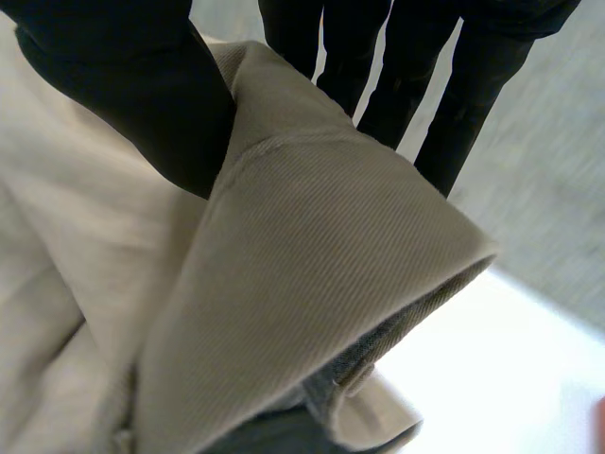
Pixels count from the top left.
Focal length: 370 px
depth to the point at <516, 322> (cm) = 47
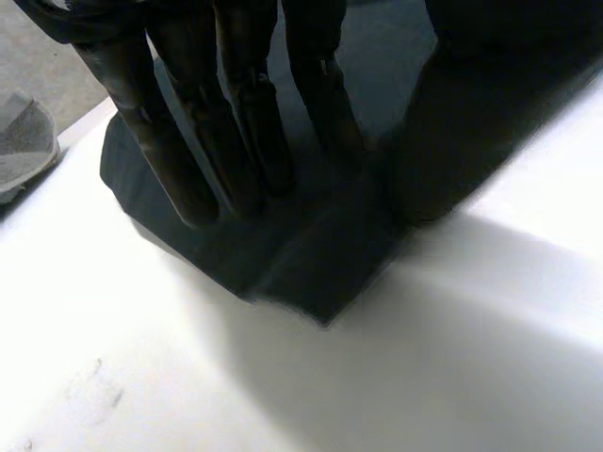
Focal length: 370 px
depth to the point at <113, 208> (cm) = 25
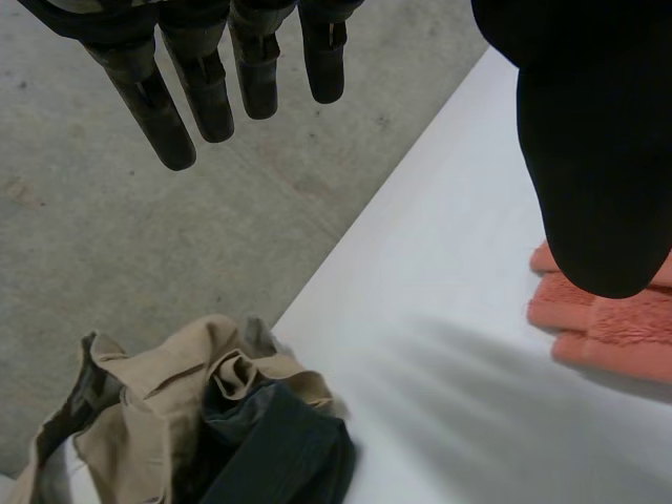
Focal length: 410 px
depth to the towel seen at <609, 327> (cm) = 20
